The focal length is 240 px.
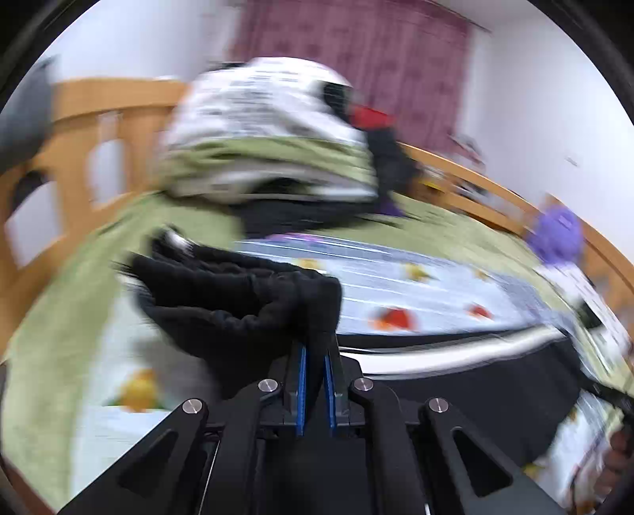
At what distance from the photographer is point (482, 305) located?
47.4 cm

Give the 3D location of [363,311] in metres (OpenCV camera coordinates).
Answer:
(0.083, 0.059, 0.394)

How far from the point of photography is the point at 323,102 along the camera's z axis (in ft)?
1.61

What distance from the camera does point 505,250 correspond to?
2.872 ft

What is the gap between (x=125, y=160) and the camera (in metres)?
0.47

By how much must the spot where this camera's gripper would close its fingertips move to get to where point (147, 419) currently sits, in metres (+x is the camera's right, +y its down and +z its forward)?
(-0.179, 0.121, 0.054)

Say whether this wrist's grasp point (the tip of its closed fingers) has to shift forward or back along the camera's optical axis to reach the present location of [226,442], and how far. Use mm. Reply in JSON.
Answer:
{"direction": "back", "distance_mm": 79}

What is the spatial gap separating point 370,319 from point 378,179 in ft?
1.51

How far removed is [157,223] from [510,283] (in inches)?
40.91

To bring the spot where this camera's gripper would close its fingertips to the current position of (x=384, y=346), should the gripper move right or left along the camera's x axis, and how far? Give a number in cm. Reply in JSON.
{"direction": "right", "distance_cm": 10.5}

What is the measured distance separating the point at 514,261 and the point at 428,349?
0.86 meters

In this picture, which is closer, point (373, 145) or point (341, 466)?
point (341, 466)

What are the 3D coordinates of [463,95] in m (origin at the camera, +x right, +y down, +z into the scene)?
(1.572, -1.873, 1.648)

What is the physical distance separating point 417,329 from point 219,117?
2.101 ft

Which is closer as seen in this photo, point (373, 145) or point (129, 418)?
point (129, 418)

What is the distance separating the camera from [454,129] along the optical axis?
189.0 cm

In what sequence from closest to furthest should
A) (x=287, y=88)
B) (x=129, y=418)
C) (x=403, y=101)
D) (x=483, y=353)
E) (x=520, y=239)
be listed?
1. (x=129, y=418)
2. (x=483, y=353)
3. (x=287, y=88)
4. (x=520, y=239)
5. (x=403, y=101)

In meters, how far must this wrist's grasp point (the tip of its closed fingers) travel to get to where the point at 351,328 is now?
0.24

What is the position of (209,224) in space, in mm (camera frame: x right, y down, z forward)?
(-248, -121, 538)

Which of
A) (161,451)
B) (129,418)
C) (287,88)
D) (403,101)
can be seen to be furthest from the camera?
(403,101)

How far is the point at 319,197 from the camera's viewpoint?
1.923 ft

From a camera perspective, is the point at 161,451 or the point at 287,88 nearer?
the point at 161,451

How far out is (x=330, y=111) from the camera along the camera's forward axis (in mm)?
502

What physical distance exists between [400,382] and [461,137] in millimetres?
2558

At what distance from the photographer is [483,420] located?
0.23 metres

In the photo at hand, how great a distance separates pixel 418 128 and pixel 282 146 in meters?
2.15

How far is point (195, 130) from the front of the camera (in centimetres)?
48.7
